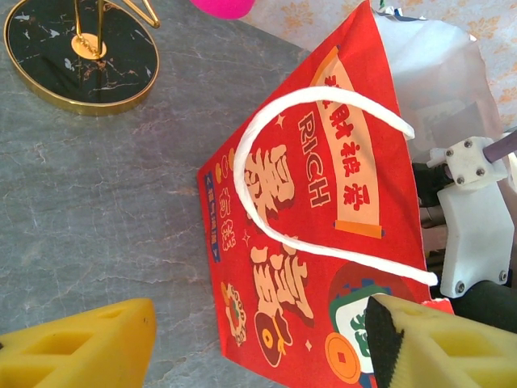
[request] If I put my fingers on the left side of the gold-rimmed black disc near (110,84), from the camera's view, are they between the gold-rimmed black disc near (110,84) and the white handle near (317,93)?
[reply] no
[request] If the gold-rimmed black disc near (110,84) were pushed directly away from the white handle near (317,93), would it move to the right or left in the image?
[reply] left
